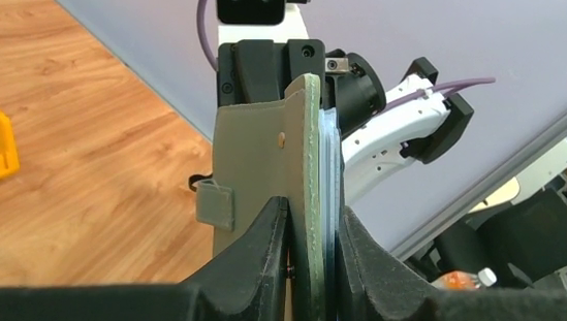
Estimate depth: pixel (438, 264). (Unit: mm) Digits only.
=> 2400
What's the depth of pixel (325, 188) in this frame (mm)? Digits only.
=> 117
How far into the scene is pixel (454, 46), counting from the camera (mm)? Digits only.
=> 780
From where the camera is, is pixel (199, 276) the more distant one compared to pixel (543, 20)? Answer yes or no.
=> No
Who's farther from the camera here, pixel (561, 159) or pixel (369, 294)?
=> pixel (561, 159)
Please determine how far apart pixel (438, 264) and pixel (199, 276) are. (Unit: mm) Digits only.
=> 2530
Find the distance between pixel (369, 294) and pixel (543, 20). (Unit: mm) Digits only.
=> 820
